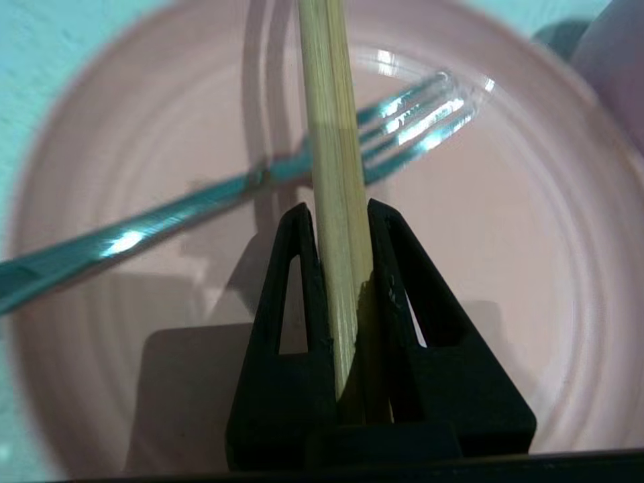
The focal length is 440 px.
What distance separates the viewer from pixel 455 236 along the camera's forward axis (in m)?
0.169

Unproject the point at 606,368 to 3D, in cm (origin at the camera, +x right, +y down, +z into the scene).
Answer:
(10.5, 4.7, 16.0)

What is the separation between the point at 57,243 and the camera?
0.438 ft

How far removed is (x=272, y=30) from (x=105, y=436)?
0.520ft

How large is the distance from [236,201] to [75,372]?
7.4 centimetres

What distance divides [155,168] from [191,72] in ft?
0.136

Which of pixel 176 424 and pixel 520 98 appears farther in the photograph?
pixel 520 98

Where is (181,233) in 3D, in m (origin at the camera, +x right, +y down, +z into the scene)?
(-0.049, -0.003, 0.147)

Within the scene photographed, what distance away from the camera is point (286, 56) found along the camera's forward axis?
6.92 inches

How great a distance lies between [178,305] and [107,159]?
0.057 metres

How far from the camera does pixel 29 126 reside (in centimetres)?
15.3

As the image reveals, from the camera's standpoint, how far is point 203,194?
0.495 feet

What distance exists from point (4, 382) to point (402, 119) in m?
0.164

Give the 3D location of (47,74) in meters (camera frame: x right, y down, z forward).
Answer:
(-0.105, -0.064, 0.162)

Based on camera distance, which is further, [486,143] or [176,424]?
[486,143]

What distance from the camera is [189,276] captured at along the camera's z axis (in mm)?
144

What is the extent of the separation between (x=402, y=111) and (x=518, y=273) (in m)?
0.079

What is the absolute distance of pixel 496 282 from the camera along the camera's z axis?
16.7 centimetres

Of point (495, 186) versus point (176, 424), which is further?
point (495, 186)

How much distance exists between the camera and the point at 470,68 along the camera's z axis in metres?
0.186

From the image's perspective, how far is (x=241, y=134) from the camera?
165 millimetres
